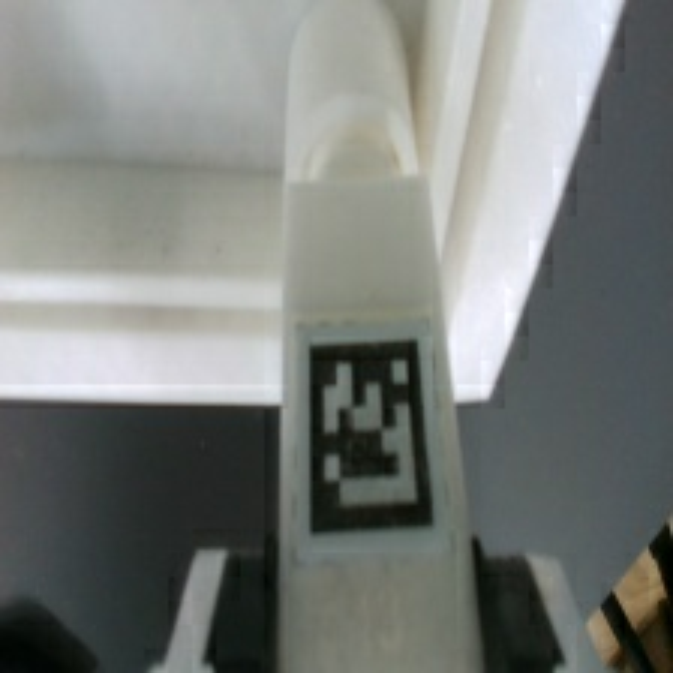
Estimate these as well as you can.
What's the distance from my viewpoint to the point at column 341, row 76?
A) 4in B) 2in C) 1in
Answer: A
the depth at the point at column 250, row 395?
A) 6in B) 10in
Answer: A
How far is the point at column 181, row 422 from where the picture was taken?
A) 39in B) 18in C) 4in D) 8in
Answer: D
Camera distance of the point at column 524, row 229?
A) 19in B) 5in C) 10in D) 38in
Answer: B
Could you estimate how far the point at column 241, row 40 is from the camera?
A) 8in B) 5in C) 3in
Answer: B
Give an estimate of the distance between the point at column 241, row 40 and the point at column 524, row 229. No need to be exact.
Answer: 3in
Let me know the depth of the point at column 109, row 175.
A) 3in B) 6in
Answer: B
